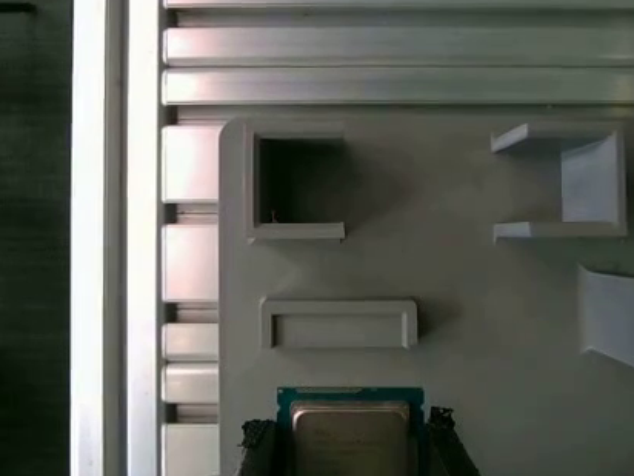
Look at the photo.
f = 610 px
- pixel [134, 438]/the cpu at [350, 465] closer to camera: The cpu at [350, 465].
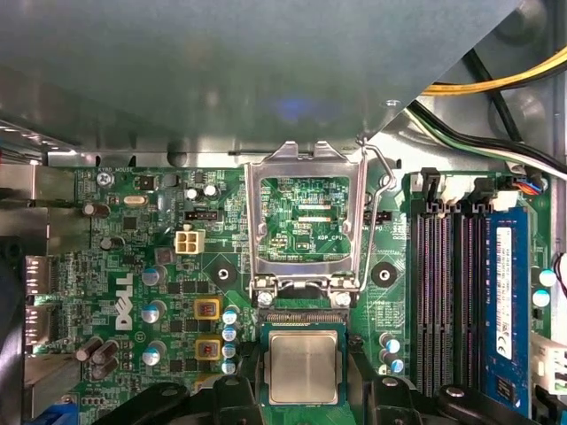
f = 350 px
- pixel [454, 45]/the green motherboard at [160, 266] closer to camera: Pixel [454, 45].
